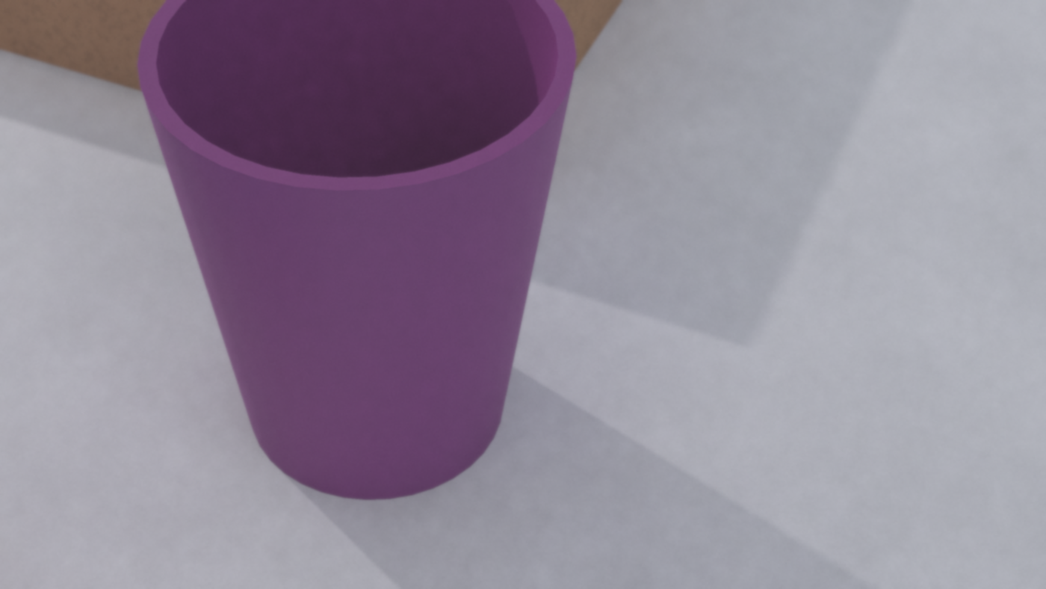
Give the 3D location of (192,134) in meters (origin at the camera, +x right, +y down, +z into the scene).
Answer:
(-0.051, -0.025, 0.267)

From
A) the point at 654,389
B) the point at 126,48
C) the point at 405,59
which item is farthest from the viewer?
the point at 126,48

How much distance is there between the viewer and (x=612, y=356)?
13.94 inches

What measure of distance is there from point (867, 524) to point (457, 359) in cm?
8.6

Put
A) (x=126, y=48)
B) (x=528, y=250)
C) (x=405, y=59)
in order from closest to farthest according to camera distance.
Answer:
(x=528, y=250) < (x=405, y=59) < (x=126, y=48)

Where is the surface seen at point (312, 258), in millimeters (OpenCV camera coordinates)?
(-33, -6, 271)

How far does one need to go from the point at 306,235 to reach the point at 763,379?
0.120 metres

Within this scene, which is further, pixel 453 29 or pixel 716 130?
pixel 716 130

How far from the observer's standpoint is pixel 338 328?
0.934 feet

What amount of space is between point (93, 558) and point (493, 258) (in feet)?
0.314

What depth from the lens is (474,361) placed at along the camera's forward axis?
304mm

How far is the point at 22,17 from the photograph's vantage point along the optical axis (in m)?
0.413

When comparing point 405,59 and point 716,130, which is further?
point 716,130

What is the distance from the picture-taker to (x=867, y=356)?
1.167 ft

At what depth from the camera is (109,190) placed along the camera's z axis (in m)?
0.388

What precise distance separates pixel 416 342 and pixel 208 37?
0.065 m

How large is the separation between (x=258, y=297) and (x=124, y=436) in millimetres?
67

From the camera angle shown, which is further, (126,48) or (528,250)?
(126,48)

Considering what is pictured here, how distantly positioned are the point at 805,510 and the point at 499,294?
0.252 ft

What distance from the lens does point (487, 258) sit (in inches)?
11.15

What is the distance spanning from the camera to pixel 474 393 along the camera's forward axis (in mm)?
312

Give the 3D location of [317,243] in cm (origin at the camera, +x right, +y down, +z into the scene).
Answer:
(-3.2, -0.8, 26.8)

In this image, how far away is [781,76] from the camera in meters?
0.424
